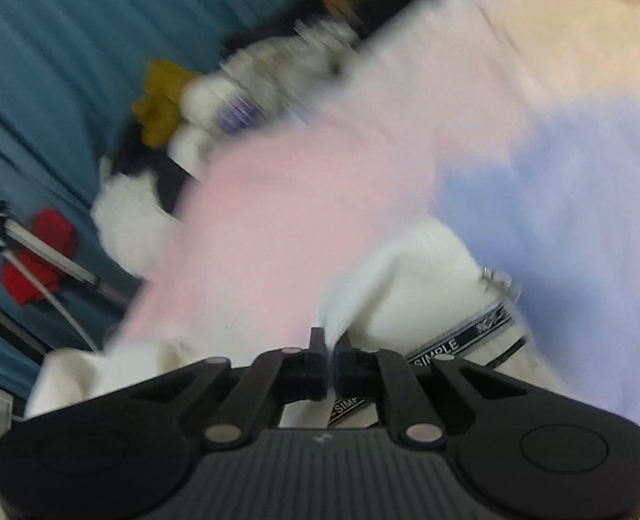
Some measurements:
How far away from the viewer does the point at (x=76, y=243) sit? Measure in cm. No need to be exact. 115 centimetres, roughly.
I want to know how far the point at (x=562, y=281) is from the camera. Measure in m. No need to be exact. It's roughly 0.16 metres from the lens.
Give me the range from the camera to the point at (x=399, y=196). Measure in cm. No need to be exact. I'd estimate 24 centimetres.
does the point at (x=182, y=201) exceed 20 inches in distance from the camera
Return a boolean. True
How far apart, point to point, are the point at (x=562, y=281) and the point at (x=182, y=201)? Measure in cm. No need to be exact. I'd say 81 centimetres.
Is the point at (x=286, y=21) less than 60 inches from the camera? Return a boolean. True
